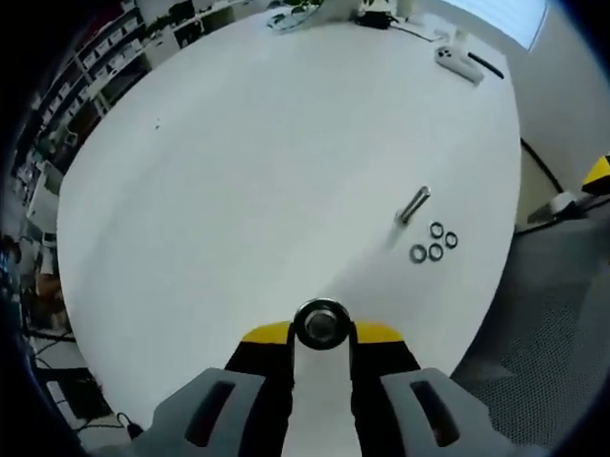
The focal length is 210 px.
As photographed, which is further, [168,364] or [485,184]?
[485,184]

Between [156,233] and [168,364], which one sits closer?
[168,364]

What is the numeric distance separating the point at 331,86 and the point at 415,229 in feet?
0.852

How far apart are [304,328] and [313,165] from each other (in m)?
0.171

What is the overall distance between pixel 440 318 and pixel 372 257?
0.096 metres

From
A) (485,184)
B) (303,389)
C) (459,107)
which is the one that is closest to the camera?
(303,389)

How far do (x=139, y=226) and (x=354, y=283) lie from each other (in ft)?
0.954

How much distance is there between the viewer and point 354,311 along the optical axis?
0.173 metres

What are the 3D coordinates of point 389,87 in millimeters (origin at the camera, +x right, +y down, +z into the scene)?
(140, -242, 274)

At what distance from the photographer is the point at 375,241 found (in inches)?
7.57

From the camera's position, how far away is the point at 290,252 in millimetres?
197

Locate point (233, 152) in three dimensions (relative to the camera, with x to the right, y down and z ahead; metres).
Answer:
(-0.094, -0.099, 0.247)

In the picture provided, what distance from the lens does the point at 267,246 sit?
20.1cm

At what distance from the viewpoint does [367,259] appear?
188 mm

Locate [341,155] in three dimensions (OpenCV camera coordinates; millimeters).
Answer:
(41, -85, 229)

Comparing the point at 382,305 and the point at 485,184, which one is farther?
the point at 485,184

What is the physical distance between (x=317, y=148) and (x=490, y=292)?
10.53 inches

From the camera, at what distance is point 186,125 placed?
0.285 meters

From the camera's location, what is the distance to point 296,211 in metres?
0.211

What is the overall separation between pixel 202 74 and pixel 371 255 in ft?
1.771

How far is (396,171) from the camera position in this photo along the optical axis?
0.216m

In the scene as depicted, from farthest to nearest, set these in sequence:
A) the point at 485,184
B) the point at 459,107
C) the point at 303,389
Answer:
the point at 459,107
the point at 485,184
the point at 303,389

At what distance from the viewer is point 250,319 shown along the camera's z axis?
17.9 cm
